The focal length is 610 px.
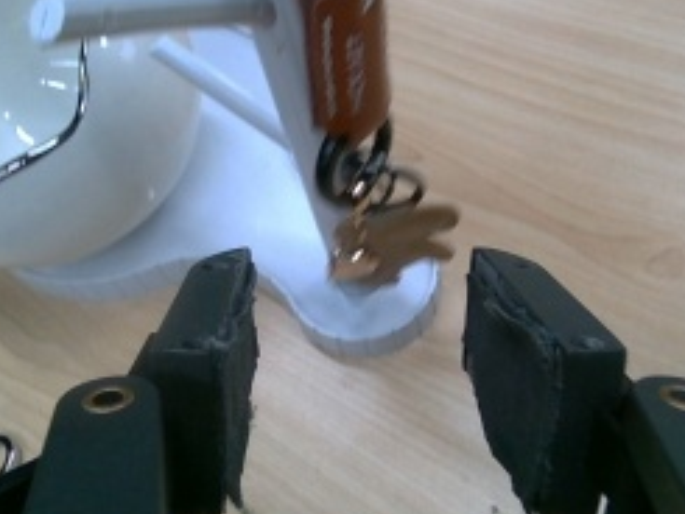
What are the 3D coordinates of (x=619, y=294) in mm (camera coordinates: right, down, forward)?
(98, 13, 220)

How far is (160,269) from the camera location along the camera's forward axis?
0.818 ft

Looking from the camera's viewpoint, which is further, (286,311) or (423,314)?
(286,311)

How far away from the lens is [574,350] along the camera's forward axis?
2.87 inches

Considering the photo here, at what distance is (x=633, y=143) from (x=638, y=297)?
72mm

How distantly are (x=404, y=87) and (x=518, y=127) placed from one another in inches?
2.29

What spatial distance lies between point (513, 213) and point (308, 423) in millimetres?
115

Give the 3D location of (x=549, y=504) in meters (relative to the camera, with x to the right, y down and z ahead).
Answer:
(0.027, 0.032, 0.079)

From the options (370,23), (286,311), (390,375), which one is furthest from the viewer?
(286,311)

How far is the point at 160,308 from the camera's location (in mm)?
252

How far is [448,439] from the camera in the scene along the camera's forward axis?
0.203 meters

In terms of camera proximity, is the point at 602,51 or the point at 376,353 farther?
the point at 602,51

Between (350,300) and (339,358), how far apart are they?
2.3 centimetres

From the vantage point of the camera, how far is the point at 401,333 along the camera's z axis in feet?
0.714

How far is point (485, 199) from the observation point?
0.251m

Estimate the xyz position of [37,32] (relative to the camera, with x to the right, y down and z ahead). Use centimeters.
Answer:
(-4.4, -3.2, 8.4)

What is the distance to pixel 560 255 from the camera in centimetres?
23.2

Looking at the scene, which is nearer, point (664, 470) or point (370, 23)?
point (664, 470)

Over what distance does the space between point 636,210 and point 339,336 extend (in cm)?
12.3

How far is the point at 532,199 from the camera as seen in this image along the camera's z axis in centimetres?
24.7

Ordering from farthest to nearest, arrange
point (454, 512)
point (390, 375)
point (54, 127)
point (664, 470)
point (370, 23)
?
point (54, 127) > point (390, 375) > point (454, 512) > point (370, 23) > point (664, 470)

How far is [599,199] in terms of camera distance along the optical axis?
0.242 m

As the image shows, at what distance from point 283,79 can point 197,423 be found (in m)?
0.087
